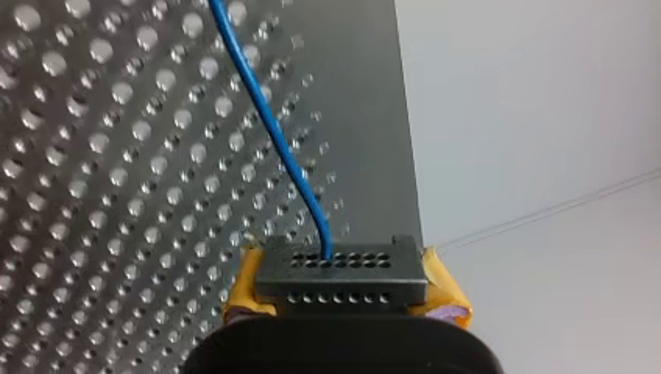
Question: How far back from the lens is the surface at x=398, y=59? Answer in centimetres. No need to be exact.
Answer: 24 centimetres

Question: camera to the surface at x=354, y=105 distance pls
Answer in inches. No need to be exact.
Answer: 10 inches

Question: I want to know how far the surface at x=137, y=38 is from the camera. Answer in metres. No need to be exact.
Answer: 0.20 metres

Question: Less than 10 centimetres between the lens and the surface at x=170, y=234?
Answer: no

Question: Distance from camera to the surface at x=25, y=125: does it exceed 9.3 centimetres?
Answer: yes

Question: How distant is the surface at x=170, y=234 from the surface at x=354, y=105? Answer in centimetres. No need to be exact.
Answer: 12 centimetres

